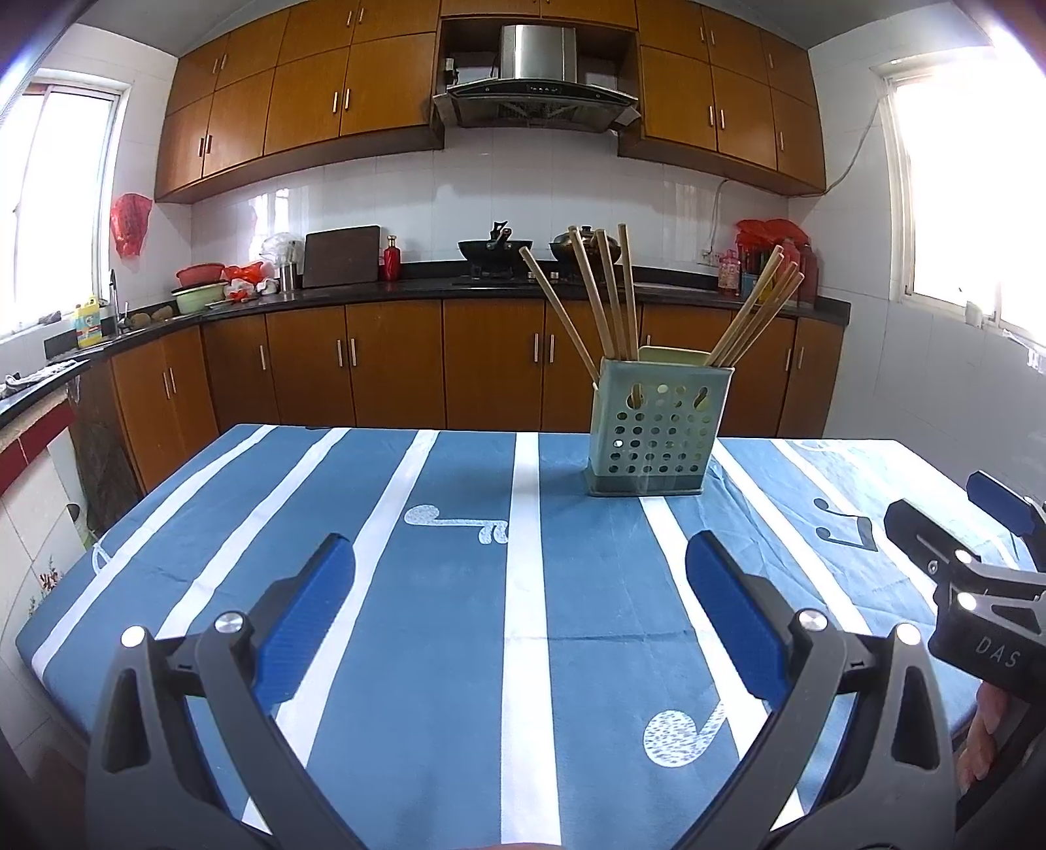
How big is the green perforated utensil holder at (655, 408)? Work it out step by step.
Physical size ~ 15.1 cm
Edges: (651, 494), (667, 348)
Size in pixels = sqrt((667 - 651)**2 + (494 - 348)**2) = 147 px
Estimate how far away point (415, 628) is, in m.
0.236
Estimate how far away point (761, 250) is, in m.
1.698
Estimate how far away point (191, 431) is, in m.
1.283
